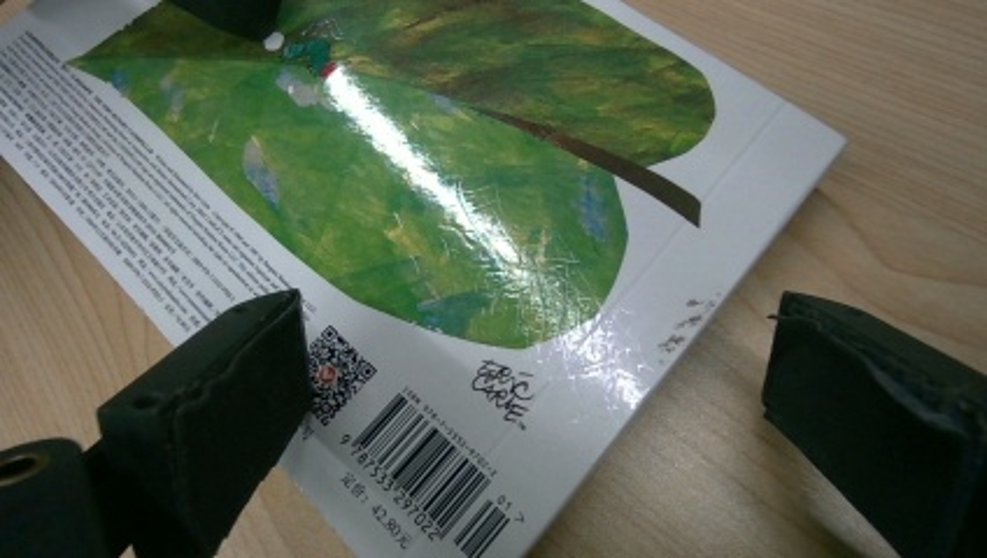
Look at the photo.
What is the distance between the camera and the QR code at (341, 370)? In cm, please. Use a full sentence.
The estimated depth of the QR code at (341, 370) from the camera is 9.1 centimeters.
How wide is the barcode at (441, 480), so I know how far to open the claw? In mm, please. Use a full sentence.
The barcode at (441, 480) is approximately 12 millimeters in width.
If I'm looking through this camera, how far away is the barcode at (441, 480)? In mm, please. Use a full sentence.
The camera sees the barcode at (441, 480) at a depth of 91 millimeters.
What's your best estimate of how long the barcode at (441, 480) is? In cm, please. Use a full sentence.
Based on the photo, the length of the barcode at (441, 480) is estimated at 2.4 centimeters.
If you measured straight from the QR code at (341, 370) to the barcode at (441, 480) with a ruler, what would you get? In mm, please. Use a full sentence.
From the QR code at (341, 370) to the barcode at (441, 480) it is 27 millimeters.
